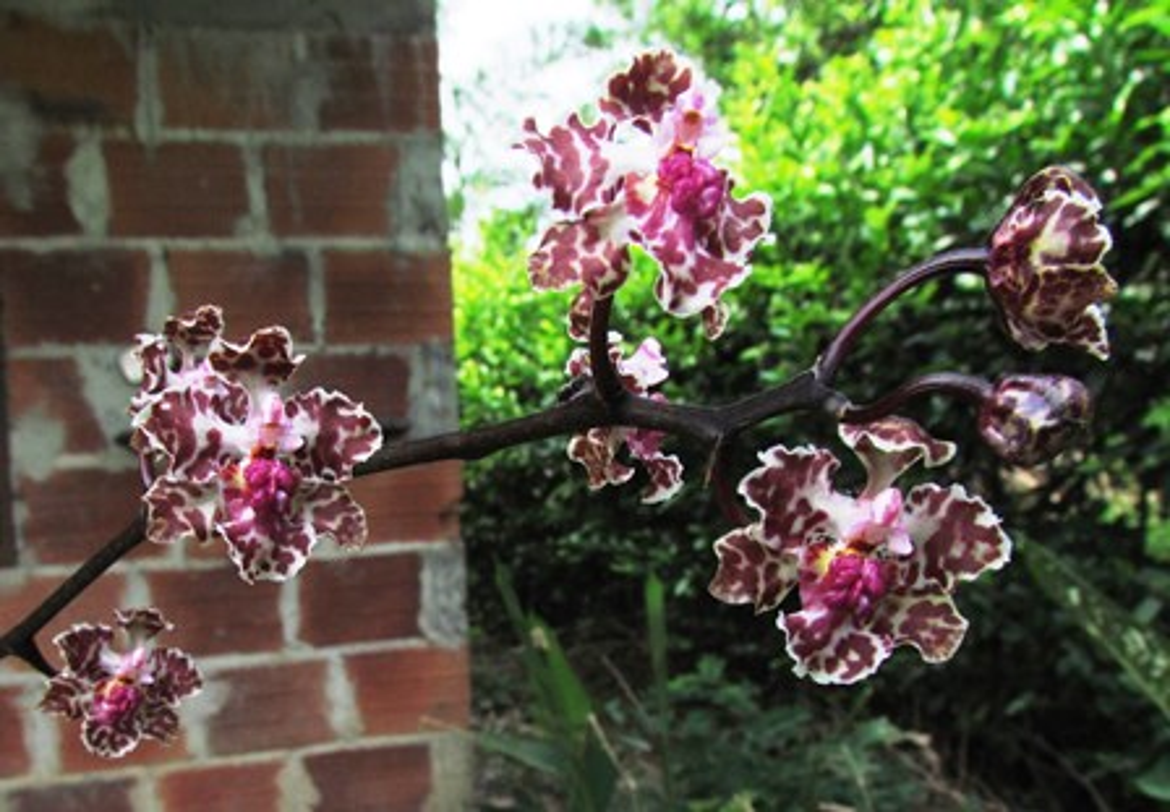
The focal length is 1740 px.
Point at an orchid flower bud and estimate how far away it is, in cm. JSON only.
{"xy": [1053, 265], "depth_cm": 21.8}
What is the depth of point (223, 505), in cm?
24.7
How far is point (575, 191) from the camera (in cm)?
22.5
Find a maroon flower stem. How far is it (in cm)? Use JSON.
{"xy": [615, 413], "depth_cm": 23.3}
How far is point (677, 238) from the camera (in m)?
0.22
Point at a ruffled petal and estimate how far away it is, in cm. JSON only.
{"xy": [951, 536], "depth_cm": 23.7}
